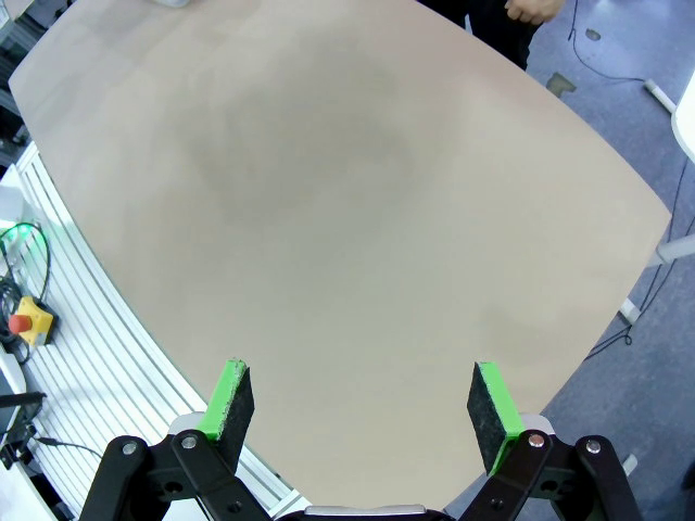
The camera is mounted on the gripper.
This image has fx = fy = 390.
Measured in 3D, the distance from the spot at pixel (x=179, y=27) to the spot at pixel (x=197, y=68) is 121 mm.
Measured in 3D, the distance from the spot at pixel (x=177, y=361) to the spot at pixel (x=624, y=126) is 1790 mm.
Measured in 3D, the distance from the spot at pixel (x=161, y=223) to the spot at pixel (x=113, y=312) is 276 mm.
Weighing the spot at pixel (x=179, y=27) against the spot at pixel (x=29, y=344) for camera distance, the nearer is the spot at pixel (x=179, y=27).
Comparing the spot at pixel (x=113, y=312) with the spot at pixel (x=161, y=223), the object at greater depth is the spot at pixel (x=113, y=312).
